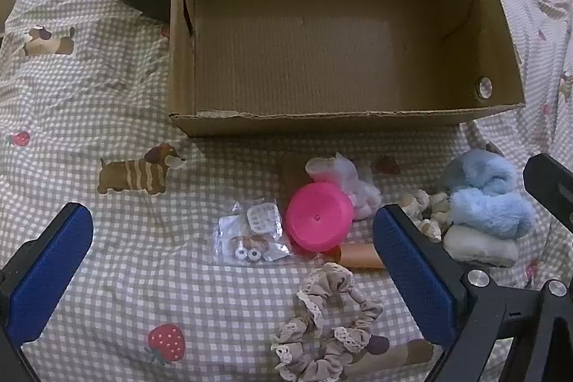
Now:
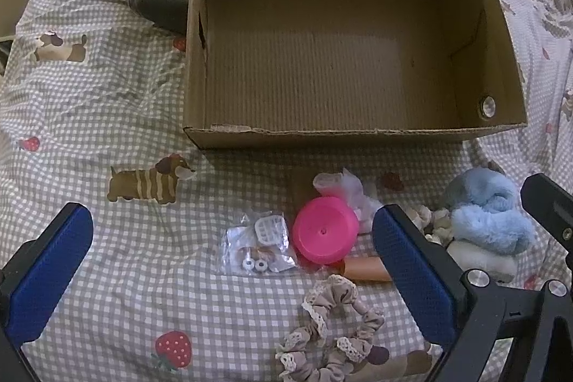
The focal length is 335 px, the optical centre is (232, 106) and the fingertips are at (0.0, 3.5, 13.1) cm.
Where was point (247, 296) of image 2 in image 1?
[240, 286]
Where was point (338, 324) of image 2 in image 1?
[334, 314]
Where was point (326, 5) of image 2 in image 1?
out of view
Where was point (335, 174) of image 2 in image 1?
[327, 159]
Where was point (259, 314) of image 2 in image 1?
[253, 304]
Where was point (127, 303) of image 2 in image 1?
[118, 296]
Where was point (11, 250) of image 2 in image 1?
[4, 247]
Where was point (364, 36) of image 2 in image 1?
[355, 20]
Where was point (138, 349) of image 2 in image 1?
[131, 343]
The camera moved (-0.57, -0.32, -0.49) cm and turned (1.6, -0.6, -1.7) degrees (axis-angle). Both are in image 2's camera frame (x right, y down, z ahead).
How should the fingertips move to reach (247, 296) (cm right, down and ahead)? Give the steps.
Match in image 1: (240, 286)
Lens distortion: too large to triangulate
Estimated depth ≈ 18.8 cm
Right of the camera ≈ 0.9 cm
Down from the camera ≈ 12.0 cm
From the fingertips = (right, down, depth) − fingertips = (0.9, 12.0, 18.8) − (0.0, 3.5, 13.1) = (0.9, 8.5, 5.7) cm
Would the fingertips close on that exact spot? no
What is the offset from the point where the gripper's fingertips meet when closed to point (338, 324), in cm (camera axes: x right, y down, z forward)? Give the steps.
Match in image 1: (334, 314)
Lens distortion: too large to triangulate
Estimated depth ≈ 17.5 cm
Right of the camera ≈ 6.8 cm
Down from the camera ≈ 14.1 cm
From the fingertips = (right, down, depth) − fingertips = (6.8, 14.1, 17.5) − (0.0, 3.5, 13.1) = (6.8, 10.6, 4.4) cm
Would the fingertips close on that exact spot? no
